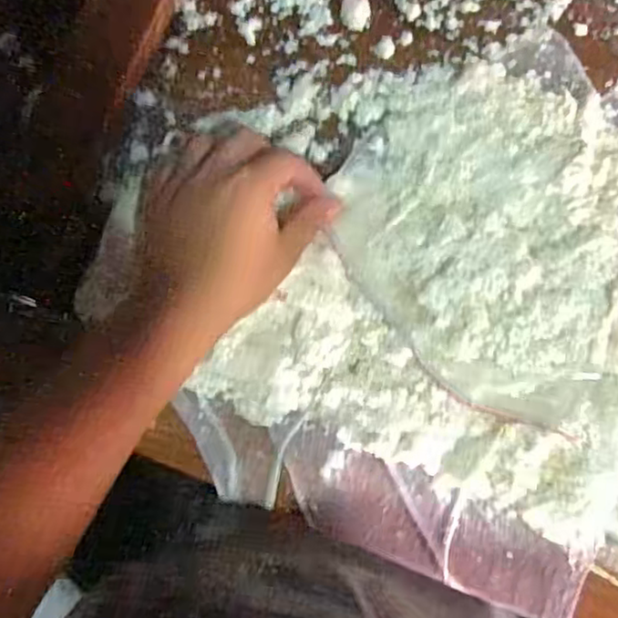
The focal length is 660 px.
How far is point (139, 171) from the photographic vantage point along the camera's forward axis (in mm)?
401

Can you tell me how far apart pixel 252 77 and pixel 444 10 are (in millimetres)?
128

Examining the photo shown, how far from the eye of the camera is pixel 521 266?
356 millimetres

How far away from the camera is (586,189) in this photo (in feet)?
1.184

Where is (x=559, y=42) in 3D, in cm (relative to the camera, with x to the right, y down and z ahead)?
(15.6, -16.6, 38.2)

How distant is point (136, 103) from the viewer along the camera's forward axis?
1.323ft

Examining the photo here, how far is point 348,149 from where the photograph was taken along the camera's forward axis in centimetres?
38.9

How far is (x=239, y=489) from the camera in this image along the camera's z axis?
0.365 metres

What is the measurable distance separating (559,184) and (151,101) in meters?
0.248

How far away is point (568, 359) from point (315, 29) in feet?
0.813

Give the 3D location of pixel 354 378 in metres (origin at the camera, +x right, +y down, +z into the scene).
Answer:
(0.026, 0.035, 0.362)

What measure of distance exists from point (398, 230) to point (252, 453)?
5.65 inches

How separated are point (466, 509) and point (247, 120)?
250 millimetres

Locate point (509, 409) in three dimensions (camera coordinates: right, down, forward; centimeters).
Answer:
(10.8, 5.2, 35.1)

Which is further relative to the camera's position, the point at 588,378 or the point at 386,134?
the point at 386,134

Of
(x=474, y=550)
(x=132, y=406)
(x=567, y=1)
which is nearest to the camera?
(x=132, y=406)

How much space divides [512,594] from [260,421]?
0.156 m

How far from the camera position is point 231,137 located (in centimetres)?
35.6

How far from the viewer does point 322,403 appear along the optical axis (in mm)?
363

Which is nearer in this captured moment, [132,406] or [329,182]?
[132,406]

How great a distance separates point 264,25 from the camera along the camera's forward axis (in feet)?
1.326

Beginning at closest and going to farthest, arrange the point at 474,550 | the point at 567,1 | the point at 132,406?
the point at 132,406, the point at 474,550, the point at 567,1

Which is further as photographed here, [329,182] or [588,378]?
[329,182]
